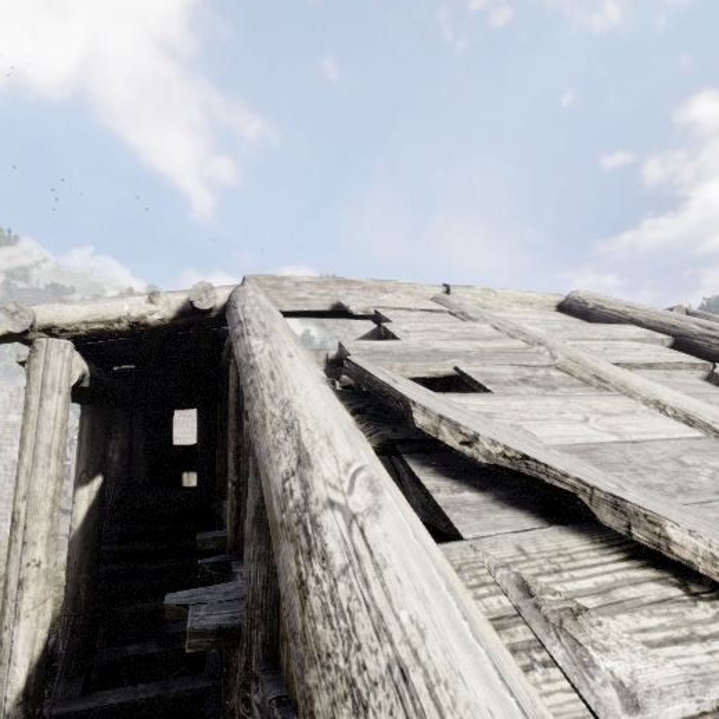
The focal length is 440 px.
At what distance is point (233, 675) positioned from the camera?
4.25m

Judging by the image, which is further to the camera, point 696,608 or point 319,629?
point 696,608

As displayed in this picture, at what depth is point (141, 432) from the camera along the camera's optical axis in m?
8.68

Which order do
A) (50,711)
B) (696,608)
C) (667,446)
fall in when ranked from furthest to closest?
(50,711) → (667,446) → (696,608)

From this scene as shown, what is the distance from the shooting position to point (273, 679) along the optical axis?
6.88 feet

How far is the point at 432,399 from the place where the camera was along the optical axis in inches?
86.7

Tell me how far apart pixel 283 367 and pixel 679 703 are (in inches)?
87.5

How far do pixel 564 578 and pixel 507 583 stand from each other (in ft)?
0.66

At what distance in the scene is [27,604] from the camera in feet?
13.1

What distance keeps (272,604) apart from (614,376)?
9.55 feet

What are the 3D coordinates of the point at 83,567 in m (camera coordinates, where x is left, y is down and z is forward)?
(4.01, 3.03, 6.06)

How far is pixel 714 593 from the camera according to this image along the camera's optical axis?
1.38m

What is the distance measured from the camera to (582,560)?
1459 millimetres

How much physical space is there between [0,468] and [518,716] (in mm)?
37333

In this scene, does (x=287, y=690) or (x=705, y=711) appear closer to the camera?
(x=705, y=711)

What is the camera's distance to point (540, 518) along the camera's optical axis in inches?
66.0

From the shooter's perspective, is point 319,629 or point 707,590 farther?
point 707,590

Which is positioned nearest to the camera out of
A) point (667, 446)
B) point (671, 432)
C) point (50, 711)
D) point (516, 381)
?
point (667, 446)

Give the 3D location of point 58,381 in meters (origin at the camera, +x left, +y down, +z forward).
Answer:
(3.18, 0.24, 4.51)

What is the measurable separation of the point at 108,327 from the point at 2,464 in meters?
32.6

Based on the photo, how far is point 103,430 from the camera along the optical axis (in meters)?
6.56

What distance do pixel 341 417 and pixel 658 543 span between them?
1.27 m

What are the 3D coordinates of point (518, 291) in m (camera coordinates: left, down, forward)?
(-2.20, -0.92, 6.37)
